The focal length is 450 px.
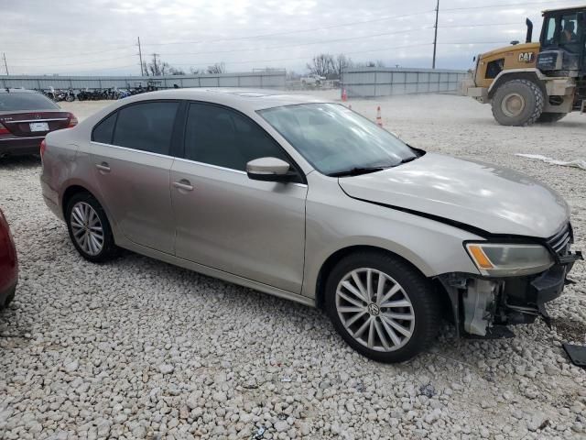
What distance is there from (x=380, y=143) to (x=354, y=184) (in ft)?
3.17

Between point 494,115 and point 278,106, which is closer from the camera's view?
point 278,106

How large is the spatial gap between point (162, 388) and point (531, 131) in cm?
1373

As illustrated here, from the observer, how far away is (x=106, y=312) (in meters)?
3.52

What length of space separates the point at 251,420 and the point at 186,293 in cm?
160

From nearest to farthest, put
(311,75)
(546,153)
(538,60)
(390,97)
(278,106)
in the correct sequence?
(278,106) → (546,153) → (538,60) → (390,97) → (311,75)

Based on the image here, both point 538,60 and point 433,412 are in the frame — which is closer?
point 433,412

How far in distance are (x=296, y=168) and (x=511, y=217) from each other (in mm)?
1322

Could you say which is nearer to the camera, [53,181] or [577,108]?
[53,181]

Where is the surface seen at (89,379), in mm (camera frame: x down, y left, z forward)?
(964, 1237, 2740)

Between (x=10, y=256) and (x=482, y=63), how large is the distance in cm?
1603

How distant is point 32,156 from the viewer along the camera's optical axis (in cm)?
1060

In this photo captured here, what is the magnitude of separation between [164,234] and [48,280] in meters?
1.29

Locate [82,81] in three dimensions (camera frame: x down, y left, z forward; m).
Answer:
(-14.85, 22.50, 48.34)

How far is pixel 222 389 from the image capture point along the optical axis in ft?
8.70

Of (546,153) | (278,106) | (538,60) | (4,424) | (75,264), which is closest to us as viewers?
(4,424)

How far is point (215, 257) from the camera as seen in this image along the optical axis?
338 cm

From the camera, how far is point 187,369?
9.28ft

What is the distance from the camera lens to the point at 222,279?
343 cm

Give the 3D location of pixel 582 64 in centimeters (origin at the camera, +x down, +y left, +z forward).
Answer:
(-438, -818, 1274)

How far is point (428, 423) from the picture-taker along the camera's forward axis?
238cm

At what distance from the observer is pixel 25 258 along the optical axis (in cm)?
452

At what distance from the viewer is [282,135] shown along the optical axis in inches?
122
